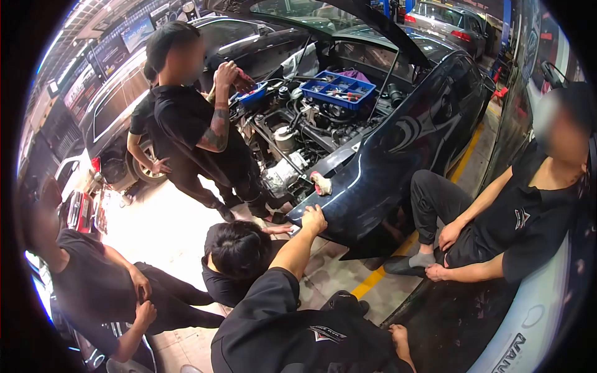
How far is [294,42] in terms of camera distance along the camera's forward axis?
2270mm

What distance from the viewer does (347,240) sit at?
0.864m

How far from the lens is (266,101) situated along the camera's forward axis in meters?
1.463

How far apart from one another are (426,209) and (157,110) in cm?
111.0

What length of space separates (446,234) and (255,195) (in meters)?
1.083

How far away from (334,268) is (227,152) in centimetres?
115.5

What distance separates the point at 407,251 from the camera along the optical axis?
1.333 meters

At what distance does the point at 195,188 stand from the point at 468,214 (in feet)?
5.765

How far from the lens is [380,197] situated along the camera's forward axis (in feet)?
4.369

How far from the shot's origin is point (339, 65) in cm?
157.4

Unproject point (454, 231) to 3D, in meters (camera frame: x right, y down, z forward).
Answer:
(0.580, 0.202, 0.585)

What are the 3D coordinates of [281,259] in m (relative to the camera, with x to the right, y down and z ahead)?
(-0.066, 0.178, 0.408)

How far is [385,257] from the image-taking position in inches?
39.01

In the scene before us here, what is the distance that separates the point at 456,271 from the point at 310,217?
61.9 cm

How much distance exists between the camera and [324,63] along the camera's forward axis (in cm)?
158.3

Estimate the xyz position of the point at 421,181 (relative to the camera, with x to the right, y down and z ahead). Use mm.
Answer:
(451, 1, 682)

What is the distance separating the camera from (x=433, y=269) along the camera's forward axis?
25.86 inches

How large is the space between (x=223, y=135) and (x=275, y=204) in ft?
2.724
